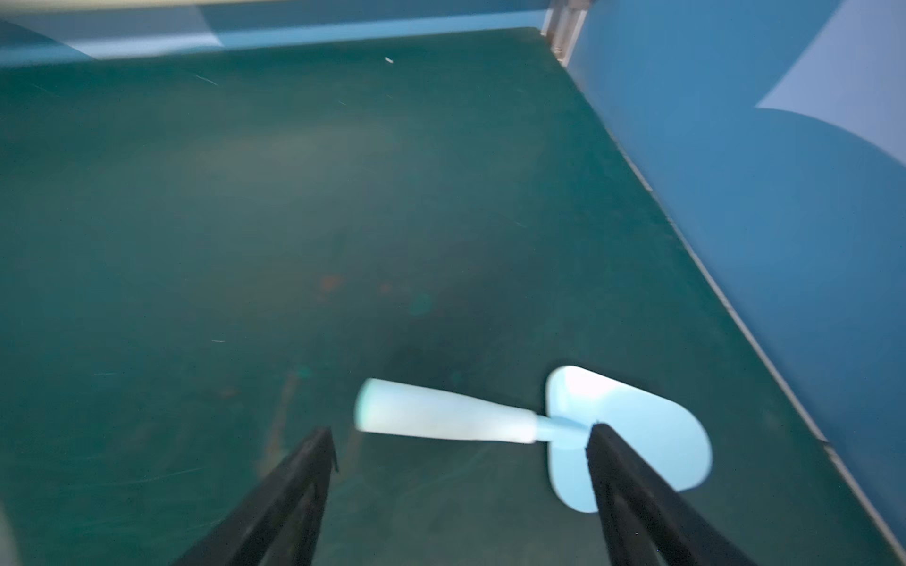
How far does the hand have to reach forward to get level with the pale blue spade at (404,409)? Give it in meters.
Roughly 0.058 m.
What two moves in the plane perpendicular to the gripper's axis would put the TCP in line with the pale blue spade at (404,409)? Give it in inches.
Left by 1.0 in, down by 2.3 in.
